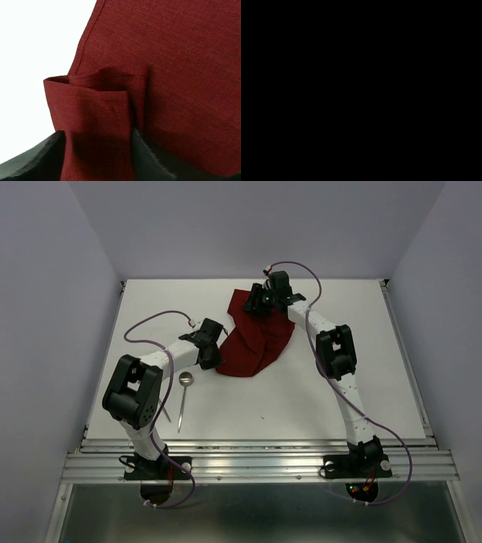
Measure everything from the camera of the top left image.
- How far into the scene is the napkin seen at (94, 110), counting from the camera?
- 145 mm
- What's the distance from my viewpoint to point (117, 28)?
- 177 mm
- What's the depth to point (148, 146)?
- 105 mm
